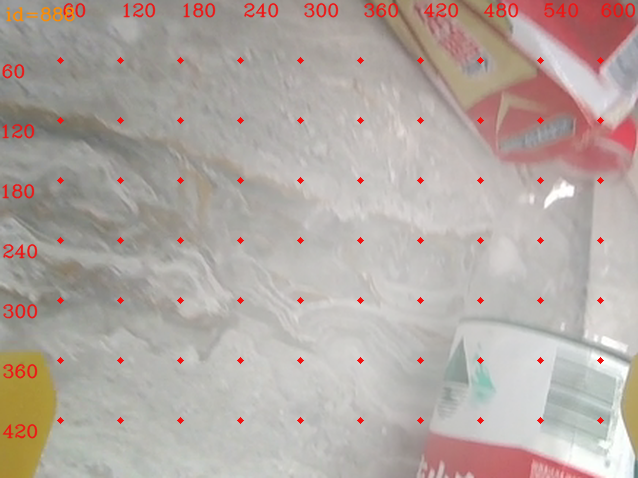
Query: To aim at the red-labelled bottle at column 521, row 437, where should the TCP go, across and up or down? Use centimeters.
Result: right: 5.6 cm, down: 7.6 cm
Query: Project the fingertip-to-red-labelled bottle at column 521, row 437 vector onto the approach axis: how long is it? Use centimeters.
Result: ~5.2 cm
